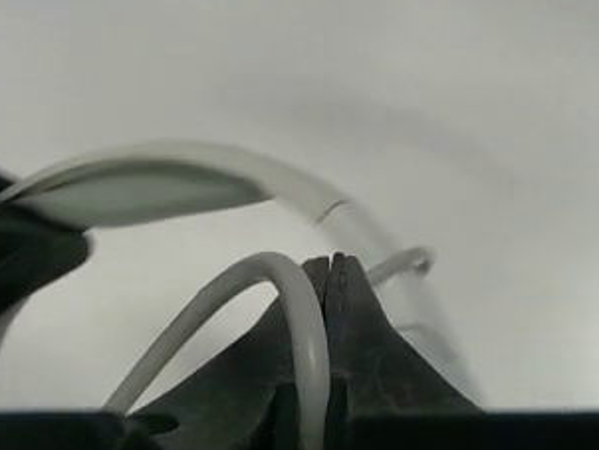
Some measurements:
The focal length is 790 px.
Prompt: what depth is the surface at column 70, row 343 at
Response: 0.503m

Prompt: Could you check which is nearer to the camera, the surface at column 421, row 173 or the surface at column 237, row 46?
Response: The surface at column 421, row 173

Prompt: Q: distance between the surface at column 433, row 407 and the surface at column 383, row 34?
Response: 0.464m

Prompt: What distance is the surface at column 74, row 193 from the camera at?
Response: 0.255m

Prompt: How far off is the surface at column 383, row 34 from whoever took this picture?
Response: 0.517m

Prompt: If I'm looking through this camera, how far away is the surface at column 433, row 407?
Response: 0.078m

